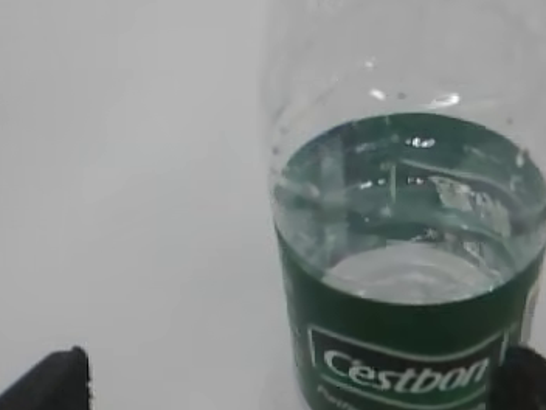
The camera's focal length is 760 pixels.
depth reading for the spot at column 445, row 6 (millimetres): 358
3D distance between the spot at column 115, row 385 and the spot at column 400, row 275 (millimetres): 117
range to the spot at column 408, row 45 (millimetres): 337
estimated 3D distance, the spot at column 408, row 45 to the spot at column 301, row 104 (millimetres): 60
the spot at column 400, row 275 range from camera (millimetres): 137
